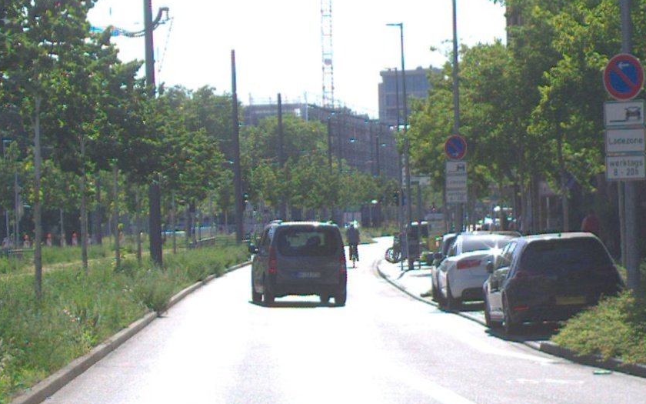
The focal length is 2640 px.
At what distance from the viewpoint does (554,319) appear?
125 feet

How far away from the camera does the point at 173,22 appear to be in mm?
73624

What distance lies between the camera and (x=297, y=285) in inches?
2230

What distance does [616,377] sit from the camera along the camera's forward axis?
28.1 metres

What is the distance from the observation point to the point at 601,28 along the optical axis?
4794 centimetres

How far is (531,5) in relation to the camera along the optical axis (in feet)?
195

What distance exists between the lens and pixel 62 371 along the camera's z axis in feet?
87.0
